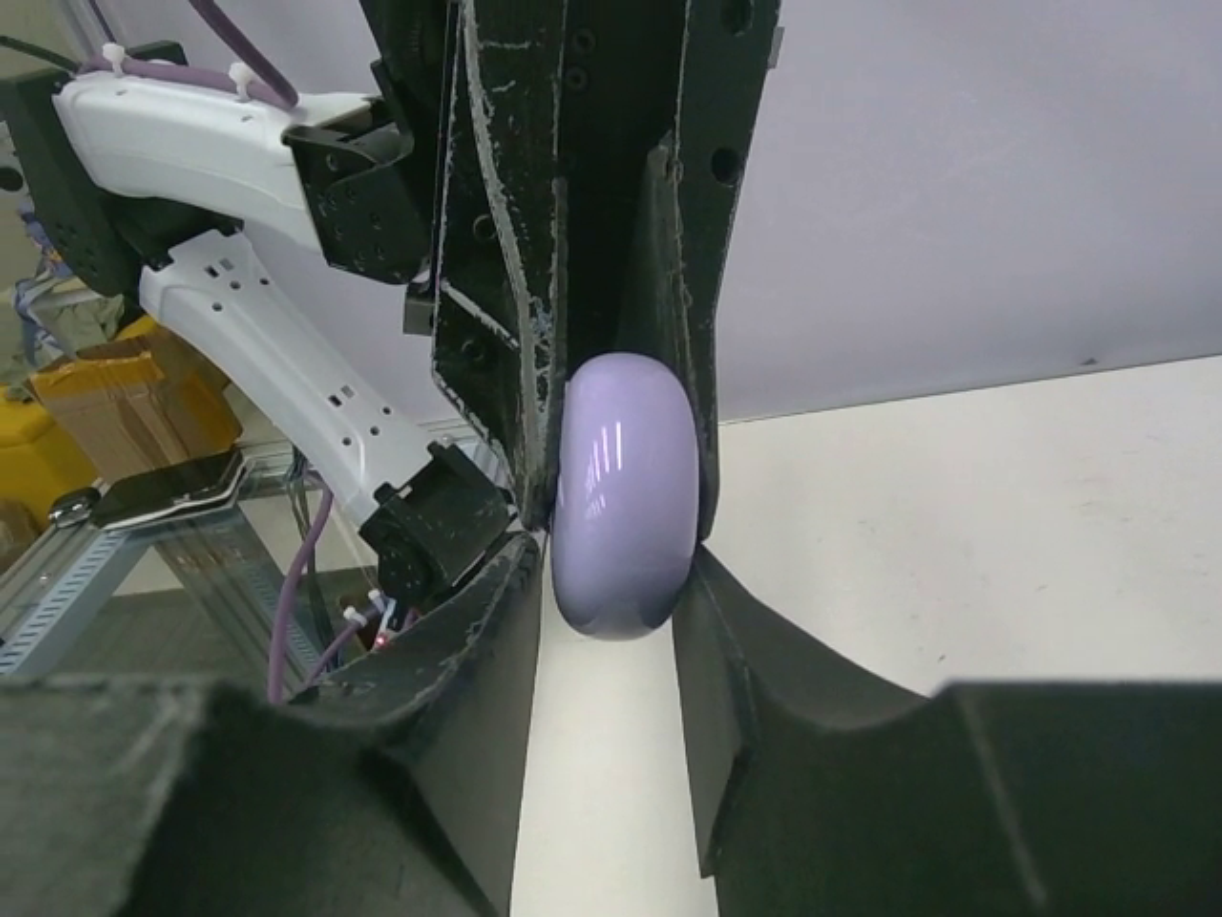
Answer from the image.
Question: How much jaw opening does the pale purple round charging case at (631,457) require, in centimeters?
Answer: ~2.3 centimeters

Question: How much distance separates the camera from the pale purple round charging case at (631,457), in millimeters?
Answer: ~115 millimeters

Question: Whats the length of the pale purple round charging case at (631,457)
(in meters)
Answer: ~0.048 meters

